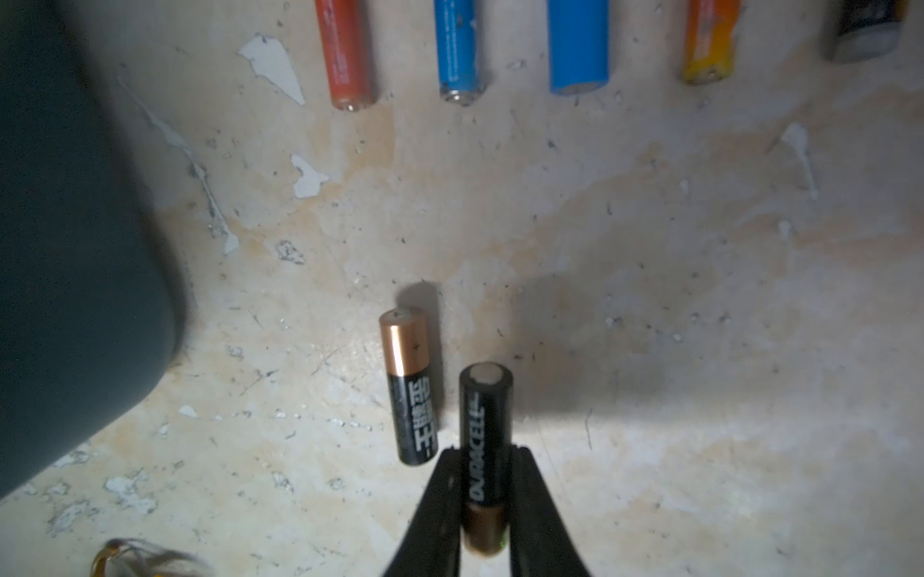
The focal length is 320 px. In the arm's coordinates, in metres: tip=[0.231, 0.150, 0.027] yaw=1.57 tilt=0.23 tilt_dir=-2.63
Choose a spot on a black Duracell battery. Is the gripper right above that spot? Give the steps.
Black Duracell battery: pixel (485, 424)
Where the gripper would land: (472, 468)
Offset right in the image ≈ 0.004 m
Offset up in the image ≈ 0.024 m
Image right, in the arm's axes = (cos(yaw), sin(yaw)) = (cos(1.57), sin(1.57)) = (0.001, 1.000)
Image up, in the arm's axes = (-sin(yaw), cos(yaw)) = (-1.000, 0.001)
Move = offset right × image right + offset up × image up = 0.004 × (0.001, 1.000) + 0.024 × (-1.000, 0.001) = (-0.024, 0.004) m
Target = tip + move = (0.231, 0.150) + (-0.024, 0.004) = (0.207, 0.154) m
Distance to move = √((-0.024)² + 0.004²) = 0.024 m
Lined up (within 0.02 m)? 0.024 ≥ 0.02, so no
